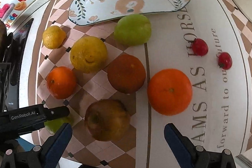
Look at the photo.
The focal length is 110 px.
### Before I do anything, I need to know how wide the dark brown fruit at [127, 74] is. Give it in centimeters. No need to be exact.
5 centimeters

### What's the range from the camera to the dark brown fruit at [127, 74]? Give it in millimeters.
139 millimeters

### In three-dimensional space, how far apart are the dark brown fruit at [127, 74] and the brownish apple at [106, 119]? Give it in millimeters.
62 millimeters

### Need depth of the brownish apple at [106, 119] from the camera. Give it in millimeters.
142 millimeters

